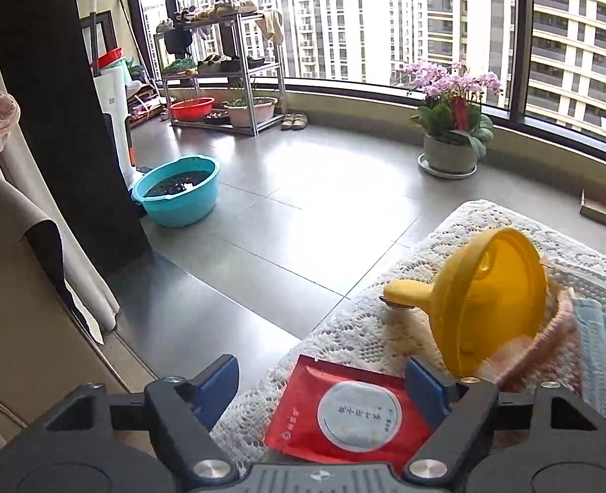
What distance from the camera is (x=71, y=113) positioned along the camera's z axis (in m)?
0.905

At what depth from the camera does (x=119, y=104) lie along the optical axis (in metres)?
1.389

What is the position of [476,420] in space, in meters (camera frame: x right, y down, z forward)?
(0.037, 0.037, 0.066)

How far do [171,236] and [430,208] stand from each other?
102.5cm

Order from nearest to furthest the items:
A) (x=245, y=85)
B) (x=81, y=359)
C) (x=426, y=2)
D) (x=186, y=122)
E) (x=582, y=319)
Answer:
(x=582, y=319), (x=81, y=359), (x=426, y=2), (x=245, y=85), (x=186, y=122)

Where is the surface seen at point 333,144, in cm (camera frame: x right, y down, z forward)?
(15.8, -55.2, 193.0)

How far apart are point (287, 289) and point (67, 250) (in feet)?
2.139

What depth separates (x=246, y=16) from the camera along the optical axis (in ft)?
5.929

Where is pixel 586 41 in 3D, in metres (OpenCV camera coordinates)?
(1.254, -0.971, 1.092)

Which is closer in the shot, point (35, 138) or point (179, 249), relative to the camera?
point (35, 138)

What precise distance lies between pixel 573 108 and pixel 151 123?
3.017 metres

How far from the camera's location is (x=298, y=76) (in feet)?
7.664

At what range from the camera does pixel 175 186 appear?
1.547m

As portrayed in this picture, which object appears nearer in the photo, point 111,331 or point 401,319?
point 401,319

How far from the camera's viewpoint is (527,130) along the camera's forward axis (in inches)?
58.58

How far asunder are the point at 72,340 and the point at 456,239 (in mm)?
636

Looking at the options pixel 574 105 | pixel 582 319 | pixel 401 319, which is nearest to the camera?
pixel 582 319

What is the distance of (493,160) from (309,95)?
117.1 centimetres

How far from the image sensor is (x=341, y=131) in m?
2.077

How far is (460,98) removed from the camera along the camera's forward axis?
1.362 metres

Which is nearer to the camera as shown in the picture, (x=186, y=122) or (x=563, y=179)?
(x=563, y=179)

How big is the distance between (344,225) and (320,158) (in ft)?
1.976

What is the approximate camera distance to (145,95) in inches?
117.89
